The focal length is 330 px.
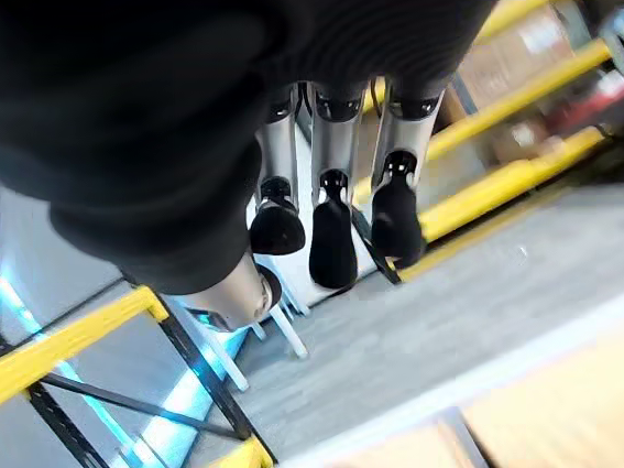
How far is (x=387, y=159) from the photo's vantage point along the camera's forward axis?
0.118m

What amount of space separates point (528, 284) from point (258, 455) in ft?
3.355

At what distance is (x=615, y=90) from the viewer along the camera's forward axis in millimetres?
1227

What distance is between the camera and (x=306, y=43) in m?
0.058

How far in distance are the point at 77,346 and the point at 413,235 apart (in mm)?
759

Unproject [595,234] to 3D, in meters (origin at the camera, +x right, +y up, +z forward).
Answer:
(1.042, -0.001, 1.239)

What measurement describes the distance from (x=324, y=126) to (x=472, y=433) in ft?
0.614

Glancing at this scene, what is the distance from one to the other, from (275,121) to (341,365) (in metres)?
1.354

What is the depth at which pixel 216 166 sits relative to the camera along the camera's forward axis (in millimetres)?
62

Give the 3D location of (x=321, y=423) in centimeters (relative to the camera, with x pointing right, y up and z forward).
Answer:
(3.1, -60.7, 105.0)

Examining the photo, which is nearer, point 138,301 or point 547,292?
point 138,301

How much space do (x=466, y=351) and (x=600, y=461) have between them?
0.962 meters

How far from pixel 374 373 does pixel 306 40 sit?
1.231m

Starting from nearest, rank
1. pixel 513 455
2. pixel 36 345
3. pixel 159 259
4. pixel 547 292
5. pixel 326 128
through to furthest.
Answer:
1. pixel 159 259
2. pixel 326 128
3. pixel 513 455
4. pixel 36 345
5. pixel 547 292

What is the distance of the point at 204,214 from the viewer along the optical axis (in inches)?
2.65

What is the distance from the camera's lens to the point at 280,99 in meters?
0.098

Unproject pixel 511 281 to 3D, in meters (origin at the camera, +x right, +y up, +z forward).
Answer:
(0.741, -0.177, 1.251)

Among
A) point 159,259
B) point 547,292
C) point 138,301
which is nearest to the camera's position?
point 159,259

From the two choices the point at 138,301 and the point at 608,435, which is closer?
the point at 608,435

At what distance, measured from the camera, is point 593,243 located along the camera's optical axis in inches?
46.59

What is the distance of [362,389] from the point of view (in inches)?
43.60

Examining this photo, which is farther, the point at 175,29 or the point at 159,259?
the point at 159,259

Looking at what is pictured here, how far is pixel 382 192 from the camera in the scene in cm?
12.0
